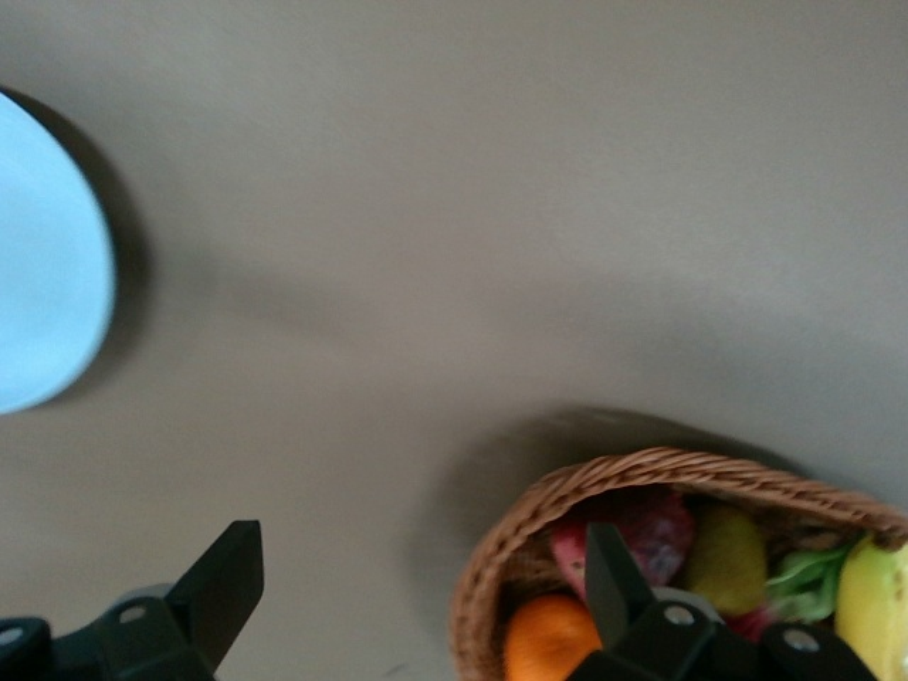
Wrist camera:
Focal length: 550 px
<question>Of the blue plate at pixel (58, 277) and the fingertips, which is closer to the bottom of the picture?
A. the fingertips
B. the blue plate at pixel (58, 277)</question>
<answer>A</answer>
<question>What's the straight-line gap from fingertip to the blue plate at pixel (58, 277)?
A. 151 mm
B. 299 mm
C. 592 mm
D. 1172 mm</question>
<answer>B</answer>
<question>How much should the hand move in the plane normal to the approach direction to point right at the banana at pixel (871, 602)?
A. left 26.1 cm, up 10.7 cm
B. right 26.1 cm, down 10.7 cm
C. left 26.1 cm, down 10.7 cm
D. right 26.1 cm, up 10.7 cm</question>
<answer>B</answer>
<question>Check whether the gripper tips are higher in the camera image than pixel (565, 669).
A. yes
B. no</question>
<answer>A</answer>
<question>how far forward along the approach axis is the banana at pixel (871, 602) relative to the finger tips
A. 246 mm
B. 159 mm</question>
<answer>B</answer>
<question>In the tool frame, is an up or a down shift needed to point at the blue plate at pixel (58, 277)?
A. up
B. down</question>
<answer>A</answer>
